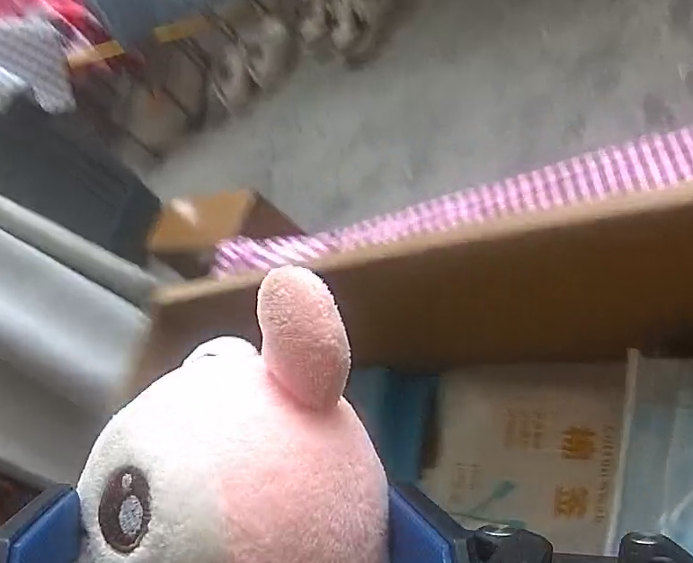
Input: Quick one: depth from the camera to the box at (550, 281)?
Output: Maybe 26cm.
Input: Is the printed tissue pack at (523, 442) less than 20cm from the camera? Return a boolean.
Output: False
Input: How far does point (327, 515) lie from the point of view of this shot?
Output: Looks like 11cm.
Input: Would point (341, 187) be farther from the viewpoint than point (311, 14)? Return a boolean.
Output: False
